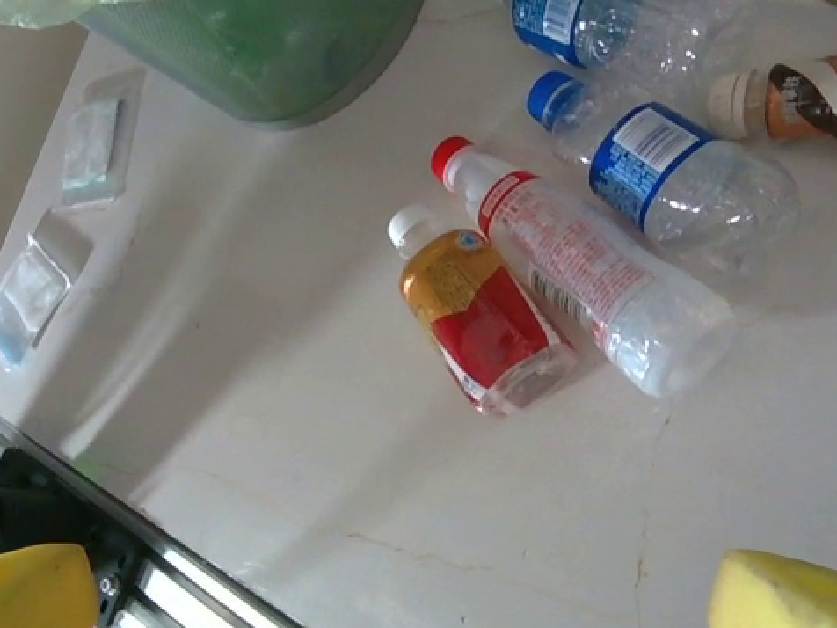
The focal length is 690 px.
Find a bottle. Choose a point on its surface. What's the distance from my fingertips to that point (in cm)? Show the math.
Where the fingertips would meet: pixel (402, 581), depth ≈ 9.4 cm
Bottle: pixel (660, 324), depth ≈ 30.4 cm
Ahead = object depth − fingertip depth = 30.4 − 9.4 = 21.0 cm
Right of the fingertips ≈ 11.7 cm
Down from the fingertips ≈ -3.8 cm
Total distance = √(ahead² + right² + down²) = √(21.0² + 11.7² + (-3.8)²) = 24.3 cm
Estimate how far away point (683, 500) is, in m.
0.338
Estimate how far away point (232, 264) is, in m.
0.531
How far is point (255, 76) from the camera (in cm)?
45.6
